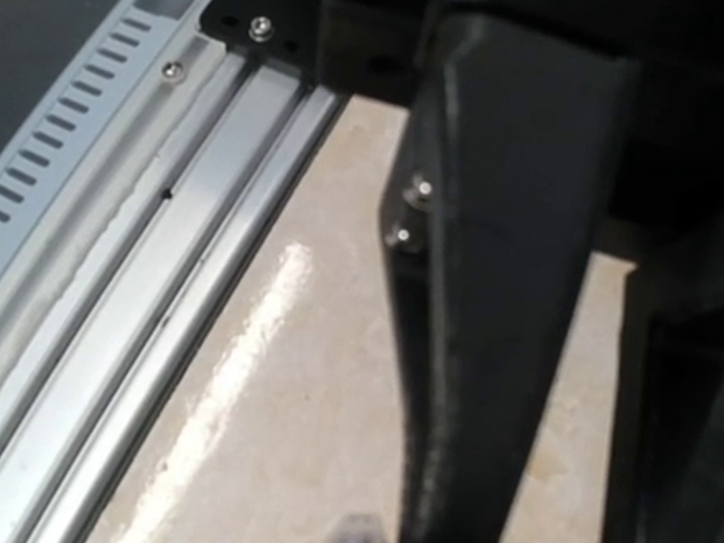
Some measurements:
[INFO] greater camera distance (point (262, 160), point (713, 512)): point (262, 160)
[INFO] depth gap point (252, 147) vs point (204, 479): 2.3 inches
[INFO] Distance (point (262, 160), point (713, 512)): 12.0 inches
[INFO] point (145, 367) z-depth: 13.3 inches
[INFO] depth to point (58, 504): 12.4 inches
[INFO] camera depth of point (63, 185): 14.6 inches
